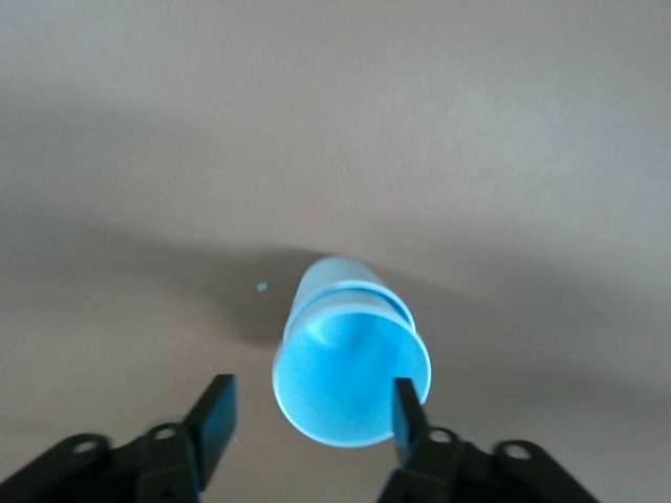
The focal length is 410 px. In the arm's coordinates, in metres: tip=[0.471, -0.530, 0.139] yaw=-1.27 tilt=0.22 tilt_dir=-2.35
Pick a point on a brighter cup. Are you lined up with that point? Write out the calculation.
Brighter cup: pixel (352, 340)
Where the gripper would land: (304, 287)
Error right in the image ~ 0.034 m
Error up in the image ~ -0.037 m
Image right, in the arm's axes = (cos(yaw), sin(yaw)) = (cos(-1.27), sin(-1.27)) = (0.296, -0.955)
Image up, in the arm's axes = (-sin(yaw), cos(yaw)) = (0.955, 0.296)
Move = error right * image right + error up * image up = 0.034 * (0.296, -0.955) + (-0.037) * (0.955, 0.296) = (-0.025, -0.043) m
New position = tip + move = (0.471, -0.530) + (-0.025, -0.043) = (0.446, -0.573) m
Length of the move = sqrt((-0.025)**2 + (-0.043)**2) = 0.050 m
Lined up (within 0.02 m)? 0.050 >= 0.02, so no
